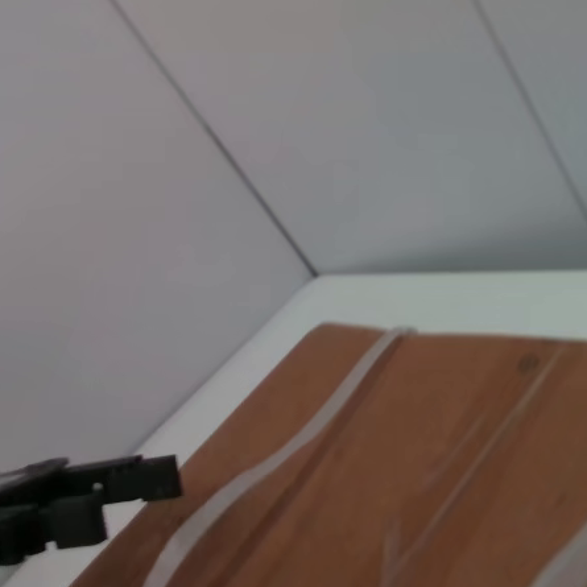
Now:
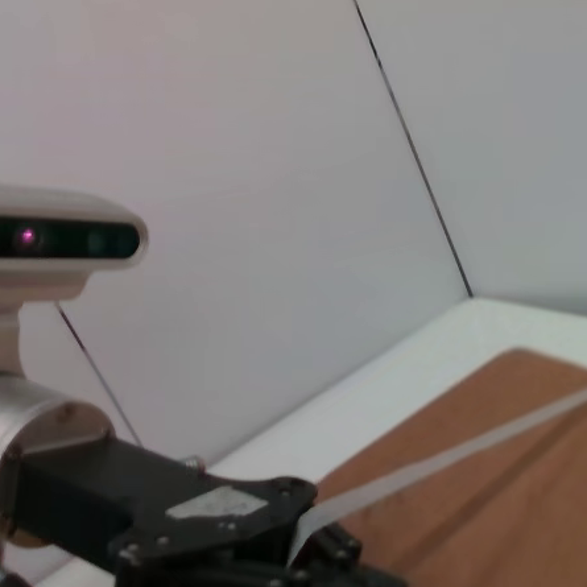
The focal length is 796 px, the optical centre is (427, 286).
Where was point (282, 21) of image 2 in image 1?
[52, 52]
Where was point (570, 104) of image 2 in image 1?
[347, 85]
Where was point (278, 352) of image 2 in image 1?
[129, 375]
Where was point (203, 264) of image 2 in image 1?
[28, 308]
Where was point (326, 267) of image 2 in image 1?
[158, 282]
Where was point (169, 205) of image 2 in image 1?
out of view
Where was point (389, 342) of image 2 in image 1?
[241, 339]
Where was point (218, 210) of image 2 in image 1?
[30, 251]
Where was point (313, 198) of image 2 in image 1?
[127, 218]
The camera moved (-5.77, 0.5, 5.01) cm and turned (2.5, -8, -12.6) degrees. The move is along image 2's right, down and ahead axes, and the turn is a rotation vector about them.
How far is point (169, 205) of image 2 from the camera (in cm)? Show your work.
In image 1: out of view, so can't triangulate
Depth by eye ~ 76.5 cm
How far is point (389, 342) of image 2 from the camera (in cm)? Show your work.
In image 1: (241, 339)
Lens distortion: small
Corrected for the turn = (241, 339) rotated by (-2.5, 8, 12.6) degrees = (343, 343)
Parallax in x = 343 - 389 = -46 px
Pixels from centre = 343 - 427 = -84 px
Depth = (focal length * move right - pixels from centre * move ahead) / parallax = (796 * (-5.77) - (-84) * 5.01) / (-46) = (-4592.92 - (-420.84)) / (-46) = -4172.08 / (-46) = 90.7 cm
